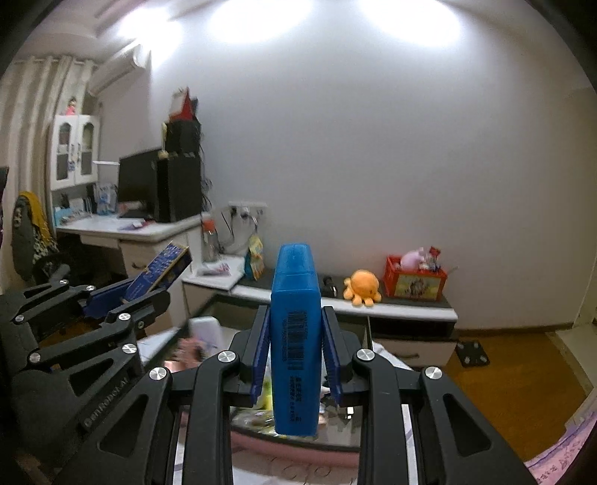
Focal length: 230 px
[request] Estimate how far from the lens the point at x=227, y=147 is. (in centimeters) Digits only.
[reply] 123.6
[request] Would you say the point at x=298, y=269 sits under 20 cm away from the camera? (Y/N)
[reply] Y
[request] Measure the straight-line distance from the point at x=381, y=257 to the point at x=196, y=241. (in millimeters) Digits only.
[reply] 1068
